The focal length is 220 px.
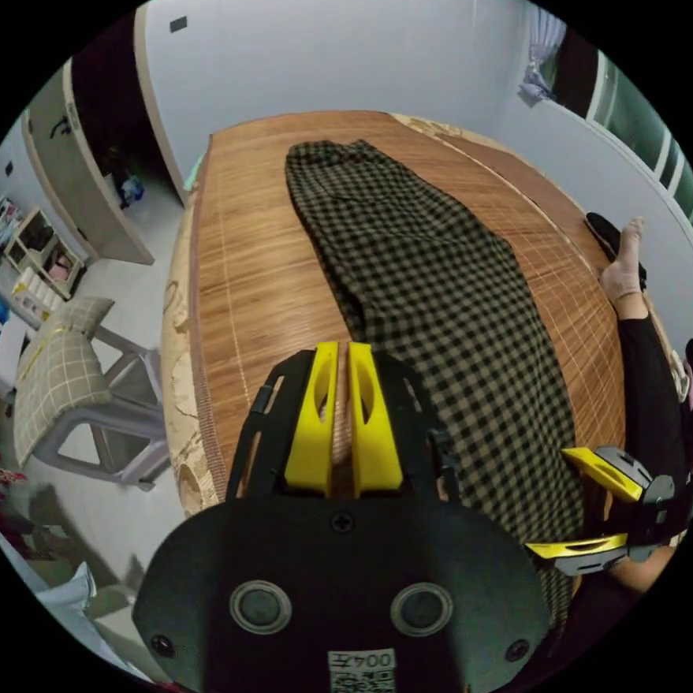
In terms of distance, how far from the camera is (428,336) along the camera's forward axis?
0.652ft

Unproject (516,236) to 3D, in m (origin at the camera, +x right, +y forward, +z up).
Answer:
(0.324, 0.323, 0.211)

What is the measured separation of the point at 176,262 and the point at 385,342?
304 mm

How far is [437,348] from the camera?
0.19 meters

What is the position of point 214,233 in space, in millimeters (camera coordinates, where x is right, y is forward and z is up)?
(-187, 260, 161)

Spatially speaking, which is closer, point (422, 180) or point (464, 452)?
point (464, 452)

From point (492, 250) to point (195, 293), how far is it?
0.39 meters

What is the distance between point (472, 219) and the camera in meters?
0.26

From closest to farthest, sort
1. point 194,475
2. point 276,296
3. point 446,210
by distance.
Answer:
1. point 194,475
2. point 276,296
3. point 446,210

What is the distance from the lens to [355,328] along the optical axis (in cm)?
20.6

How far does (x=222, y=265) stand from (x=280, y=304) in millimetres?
101

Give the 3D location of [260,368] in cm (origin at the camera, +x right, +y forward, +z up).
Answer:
(-7.6, 18.8, -1.9)

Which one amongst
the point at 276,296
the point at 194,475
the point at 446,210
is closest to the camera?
the point at 194,475

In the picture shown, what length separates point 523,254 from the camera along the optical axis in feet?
0.99

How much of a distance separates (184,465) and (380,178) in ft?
1.52

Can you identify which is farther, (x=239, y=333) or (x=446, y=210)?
(x=446, y=210)

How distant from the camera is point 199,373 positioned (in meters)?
0.18

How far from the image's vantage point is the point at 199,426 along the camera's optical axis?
0.524 feet

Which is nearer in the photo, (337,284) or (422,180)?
(337,284)

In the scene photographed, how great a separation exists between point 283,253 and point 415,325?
0.17m

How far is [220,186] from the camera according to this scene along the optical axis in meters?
0.33

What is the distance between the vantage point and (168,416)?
0.567ft

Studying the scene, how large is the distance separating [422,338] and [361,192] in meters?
0.24
